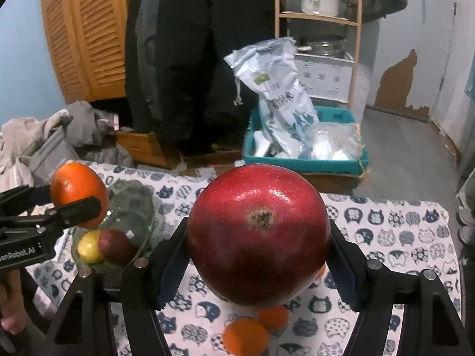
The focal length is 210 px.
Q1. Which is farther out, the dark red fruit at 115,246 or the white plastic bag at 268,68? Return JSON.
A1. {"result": "white plastic bag"}

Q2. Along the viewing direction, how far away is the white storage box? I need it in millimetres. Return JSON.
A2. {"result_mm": 660}

